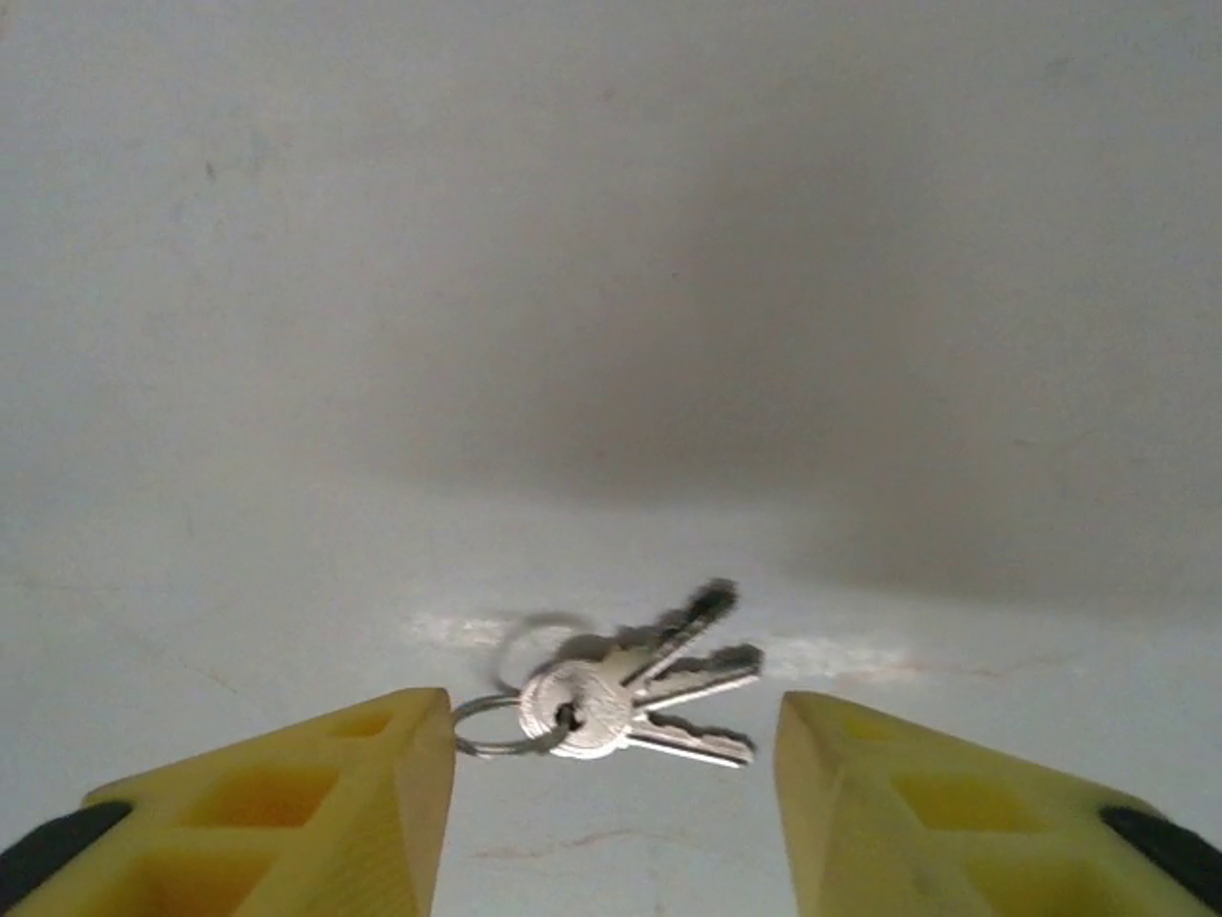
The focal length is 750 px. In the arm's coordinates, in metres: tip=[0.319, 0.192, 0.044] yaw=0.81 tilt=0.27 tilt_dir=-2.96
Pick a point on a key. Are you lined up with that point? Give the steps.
Key: pixel (692, 671)
Spot straight below the gripper: (655, 619)
Offset right in the image: about 0.006 m
Offset up in the image: about -0.008 m
Image right, in the arm's axes = (cos(yaw), sin(yaw)) = (cos(0.81), sin(0.81)) = (0.689, 0.724)
Image up, in the arm's axes = (-sin(yaw), cos(yaw)) = (-0.724, 0.689)
Move = offset right * image right + offset up * image up = 0.006 * (0.689, 0.724) + (-0.008) * (-0.724, 0.689) = (0.010, -0.001) m
New position = tip + move = (0.319, 0.192) + (0.010, -0.001) = (0.329, 0.191) m
Length of the move = sqrt(0.010^2 + (-0.001)^2) = 0.010 m
Lined up (within 0.02 m)? 0.010 < 0.02, so yes
